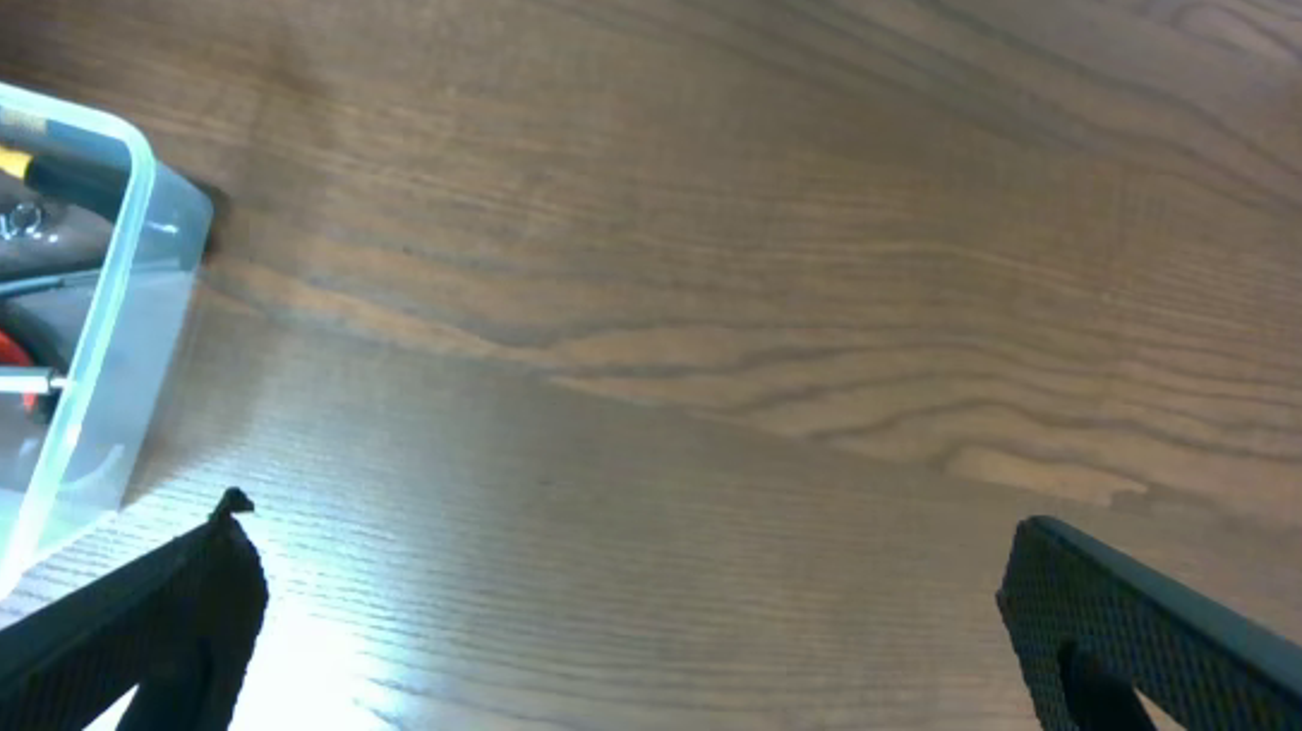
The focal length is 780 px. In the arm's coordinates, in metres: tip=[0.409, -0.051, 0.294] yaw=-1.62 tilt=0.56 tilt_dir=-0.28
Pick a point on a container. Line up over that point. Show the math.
Container: at (1, 487)
Going straight down, the gripper lands at: (539, 431)
Error right in the picture: about -0.251 m
Error up in the picture: about -0.028 m
Picture right, in the arm's axes = (cos(yaw), sin(yaw)) = (cos(-1.62), sin(-1.62)) = (-0.049, -0.999)
Picture up, in the arm's axes = (-sin(yaw), cos(yaw)) = (0.999, -0.049)
Move = error right * picture right + error up * picture up = -0.251 * (-0.049, -0.999) + (-0.028) * (0.999, -0.049) = (-0.016, 0.252) m
New position = tip + move = (0.409, -0.051) + (-0.016, 0.252) = (0.393, 0.201) m
Length of the move = sqrt((-0.016)^2 + 0.252^2) = 0.253 m
Lined up before moving (within 0.02 m)? 0.253 >= 0.02, so no
